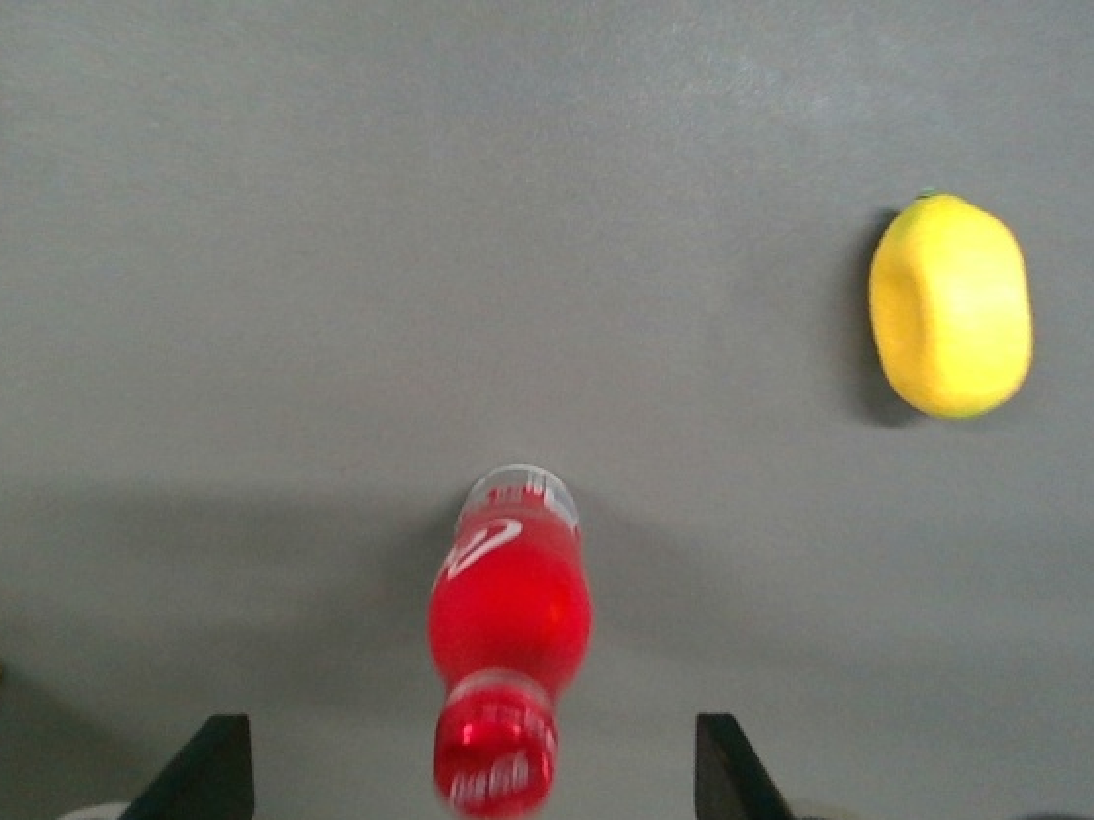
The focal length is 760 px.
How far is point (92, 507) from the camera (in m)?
0.344
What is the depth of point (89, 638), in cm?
35.9
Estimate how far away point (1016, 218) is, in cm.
30.5
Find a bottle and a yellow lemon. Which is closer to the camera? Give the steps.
Bottle: at (509, 601), depth ≈ 20.8 cm
Yellow lemon: at (948, 292), depth ≈ 26.8 cm
Comparison: 20.8 < 26.8
Closer: bottle
